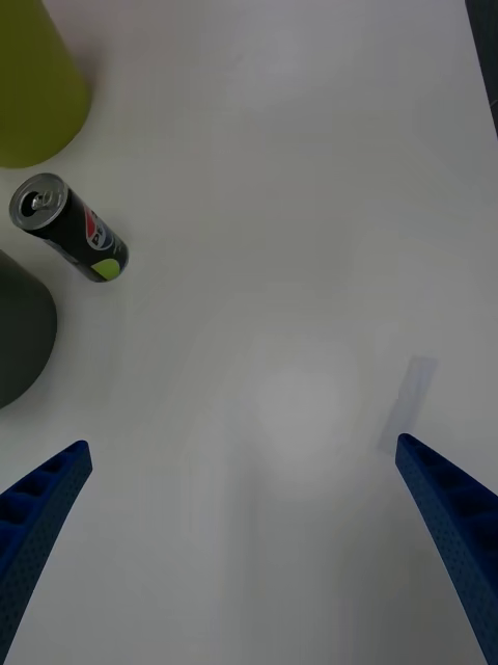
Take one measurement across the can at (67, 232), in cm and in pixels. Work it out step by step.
Actual size ≈ 4.5 cm
Edges: (56, 248), (87, 205)
Size in the image = √((87 − 56)² + (248 − 205)²) = 53 px
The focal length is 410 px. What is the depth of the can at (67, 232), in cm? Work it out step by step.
Distance from the camera = focal length × actual size / size in the image = 410 × 4.5 / 53 = 34.8 cm
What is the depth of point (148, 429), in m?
0.36
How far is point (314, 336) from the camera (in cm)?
34.9
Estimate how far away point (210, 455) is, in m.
0.34
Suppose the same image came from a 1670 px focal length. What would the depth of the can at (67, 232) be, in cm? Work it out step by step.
Distance from the camera = focal length × actual size / size in the image = 1670 × 4.5 / 53 = 141.8 cm
